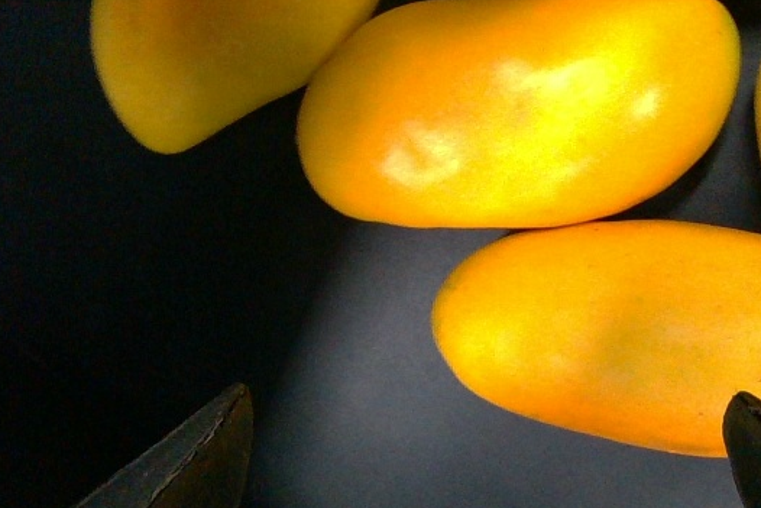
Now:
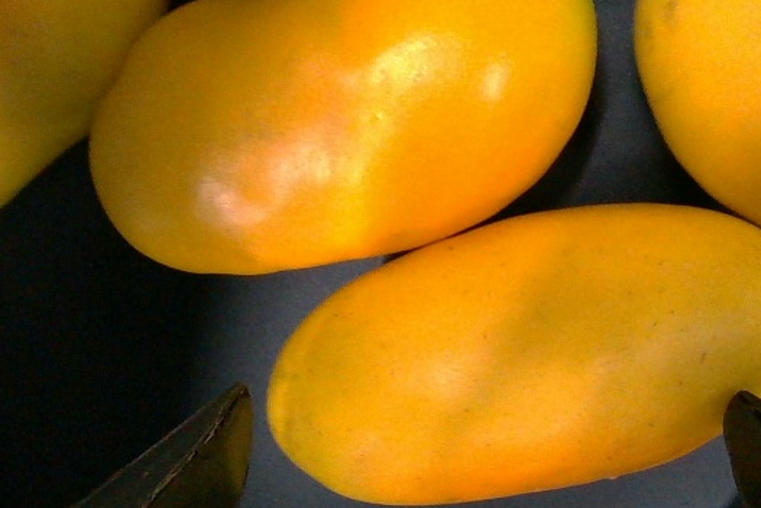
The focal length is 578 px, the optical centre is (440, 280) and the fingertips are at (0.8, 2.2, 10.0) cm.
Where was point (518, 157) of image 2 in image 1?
[653, 169]
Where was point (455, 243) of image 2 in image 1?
[598, 228]
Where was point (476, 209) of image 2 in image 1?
[609, 205]
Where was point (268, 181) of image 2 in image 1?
[449, 153]
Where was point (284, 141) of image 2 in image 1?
[470, 123]
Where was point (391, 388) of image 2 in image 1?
[521, 322]
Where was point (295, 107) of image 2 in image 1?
[486, 99]
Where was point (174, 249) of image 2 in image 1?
[351, 196]
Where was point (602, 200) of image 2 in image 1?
[710, 220]
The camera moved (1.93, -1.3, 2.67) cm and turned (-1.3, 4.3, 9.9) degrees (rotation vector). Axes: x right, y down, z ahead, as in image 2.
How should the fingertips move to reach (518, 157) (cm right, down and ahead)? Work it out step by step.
Match in image 1: (653, 169)
Lens distortion: small
Without the rotation = (653, 169) rotated by (1.3, -4.3, -9.9) degrees = (583, 127)
Parallax in x = 583 - 518 = 65 px
Pixels from centre = 583 - 440 = 143 px
Depth = (focal length × move right - pixels from centre × move ahead) / parallax = (578 × 1.93 - 143 × 2.67) / 65 = (1115.54 - 381.81) / 65 = 733.73 / 65 = 11.3 cm
Right of the camera = (x - centre x) × depth / focal length = (518 - 440) × 11.3 / 578 = 1.5 cm
Down from the camera = (y - centre y) × depth / focal length = (157 - 280) × 11.3 / 578 = -2.4 cm
From the fingertips = (right, down, depth) - fingertips = (1.5, -2.4, 11.3) - (0.8, 2.2, 10.0) = (0.7, -4.6, 1.3) cm
Between the fingers? no
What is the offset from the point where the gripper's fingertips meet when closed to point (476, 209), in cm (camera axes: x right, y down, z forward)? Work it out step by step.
Match in image 1: (609, 205)
Lens distortion: small
Without the rotation = (609, 205) rotated by (1.3, -4.3, -9.9) degrees = (547, 169)
Parallax in x = 547 - 476 = 71 px
Pixels from centre = 547 - 440 = 107 px
Depth = (focal length × move right - pixels from centre × move ahead) / parallax = (578 × 1.93 - 107 × 2.67) / 71 = (1115.54 - 285.69) / 71 = 829.85 / 71 = 11.7 cm
Right of the camera = (x - centre x) × depth / focal length = (476 - 440) × 11.7 / 578 = 0.7 cm
Down from the camera = (y - centre y) × depth / focal length = (209 - 280) × 11.7 / 578 = -1.4 cm
From the fingertips = (right, down, depth) - fingertips = (0.7, -1.4, 11.7) - (0.8, 2.2, 10.0) = (-0.1, -3.6, 1.7) cm
Between the fingers? no
